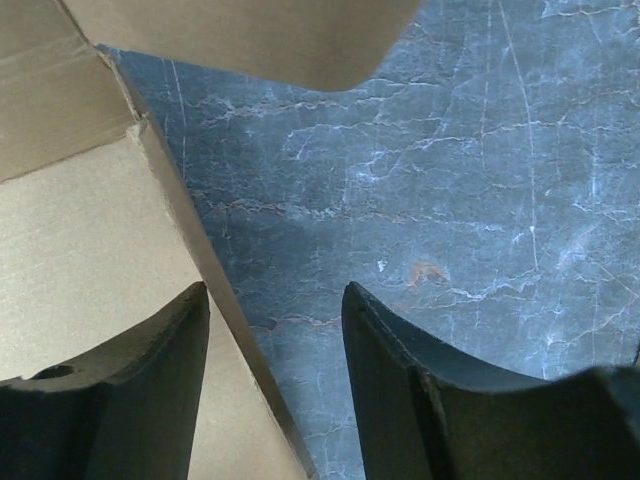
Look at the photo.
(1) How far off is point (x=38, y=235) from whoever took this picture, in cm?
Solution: 14
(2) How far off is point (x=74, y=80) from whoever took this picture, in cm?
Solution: 13
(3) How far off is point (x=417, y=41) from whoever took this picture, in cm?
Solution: 17
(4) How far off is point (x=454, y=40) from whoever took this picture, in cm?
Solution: 17
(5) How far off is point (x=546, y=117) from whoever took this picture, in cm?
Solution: 19
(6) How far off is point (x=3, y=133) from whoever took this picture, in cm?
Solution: 13
